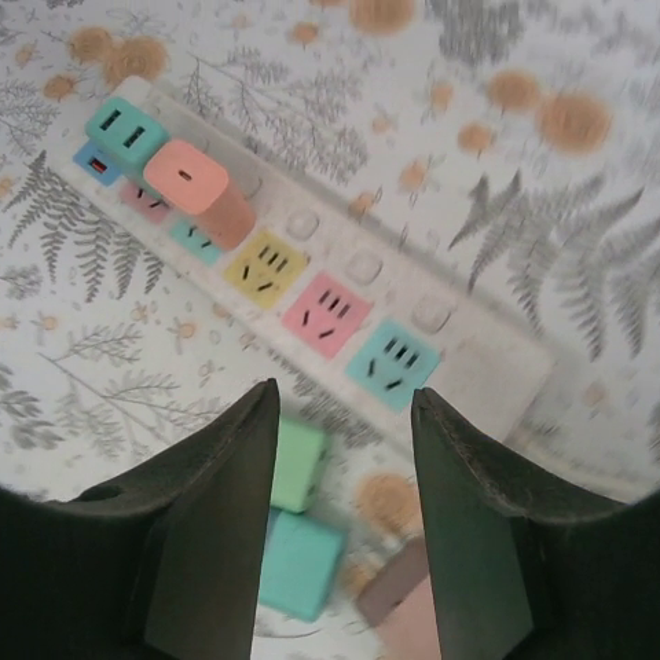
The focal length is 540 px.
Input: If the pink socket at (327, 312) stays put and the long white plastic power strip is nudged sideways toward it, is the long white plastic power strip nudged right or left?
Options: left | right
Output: left
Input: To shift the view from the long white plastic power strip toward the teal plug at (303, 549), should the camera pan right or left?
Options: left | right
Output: left
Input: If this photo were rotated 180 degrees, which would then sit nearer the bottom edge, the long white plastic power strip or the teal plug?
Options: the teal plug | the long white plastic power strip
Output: the long white plastic power strip
